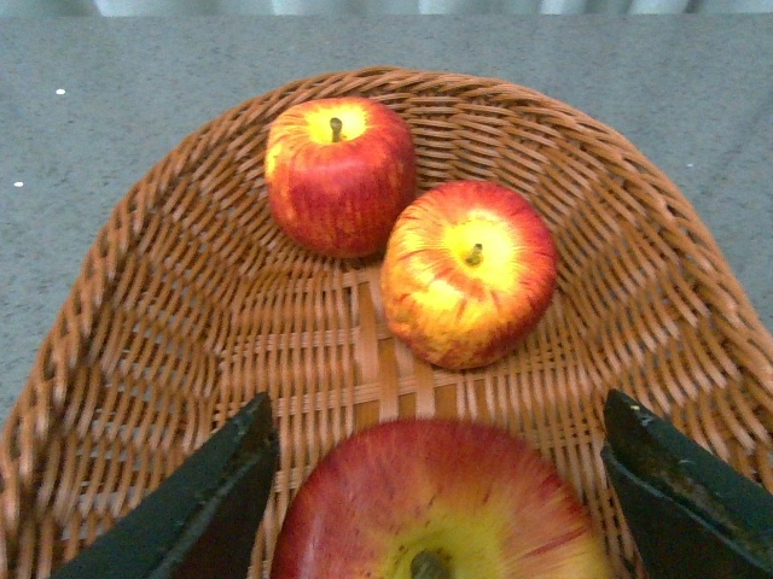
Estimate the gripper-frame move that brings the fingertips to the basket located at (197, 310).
Move 0.095 m to the left, 0.047 m down and 0.106 m forward.
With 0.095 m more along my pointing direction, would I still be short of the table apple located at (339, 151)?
yep
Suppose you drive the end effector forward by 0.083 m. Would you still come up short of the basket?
yep
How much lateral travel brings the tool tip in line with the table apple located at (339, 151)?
My estimate is 0.029 m to the left.
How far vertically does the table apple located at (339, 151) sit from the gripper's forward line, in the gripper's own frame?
I'd say 0.020 m up.
